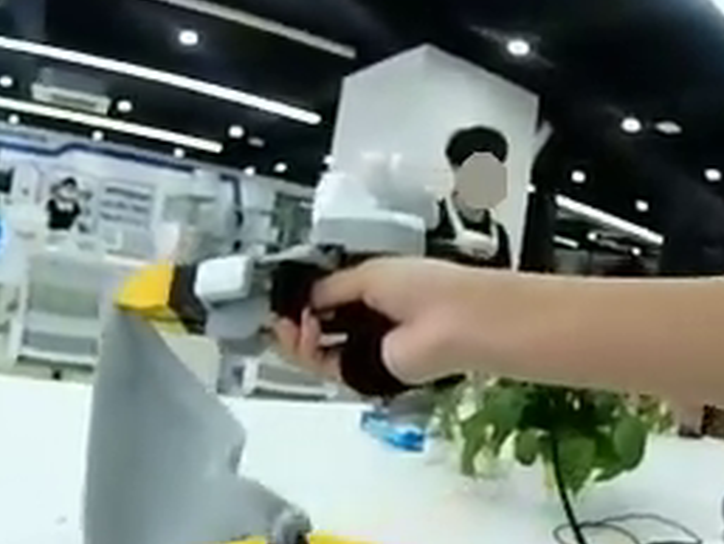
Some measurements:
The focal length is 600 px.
* **the potted plant seen at 553,421 depth from viewpoint:** 0.87 m
* **distance between the point at 254,370 and the potted plant seen at 553,421:** 2.29 m
* **depth excess of the point at 111,173 over the point at 553,291:** 4.67 m
* **the point at 700,23 depth estimate:** 2.98 m
* **distance from camera to the point at 254,370:** 2.98 m
* **the point at 271,322 camera distance:** 0.32 m
* **range to the point at 545,15:** 3.39 m
